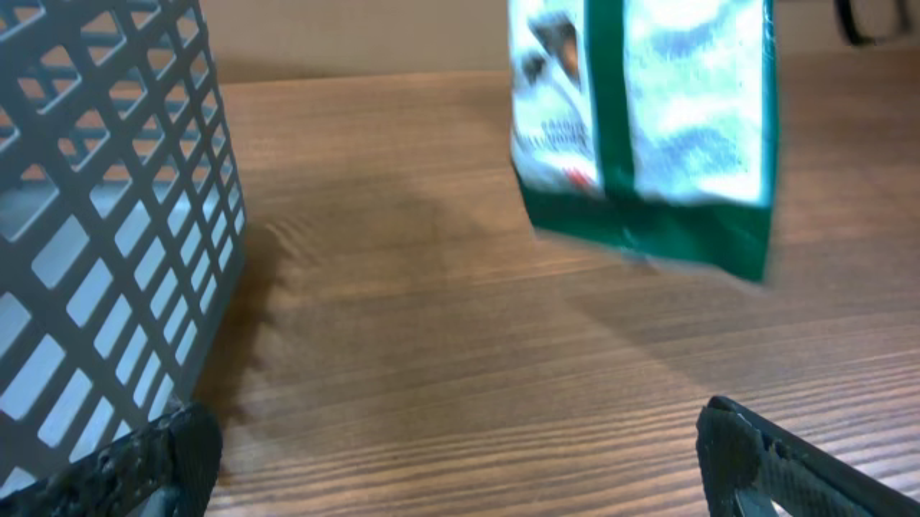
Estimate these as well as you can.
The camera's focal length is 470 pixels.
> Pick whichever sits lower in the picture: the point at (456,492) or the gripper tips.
The point at (456,492)
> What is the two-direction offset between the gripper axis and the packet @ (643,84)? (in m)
Right 0.08 m, then up 0.05 m
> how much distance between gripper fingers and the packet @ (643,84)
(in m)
Approximately 0.17 m
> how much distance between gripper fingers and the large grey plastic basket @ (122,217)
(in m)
Approximately 0.18 m
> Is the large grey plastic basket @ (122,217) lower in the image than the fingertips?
No
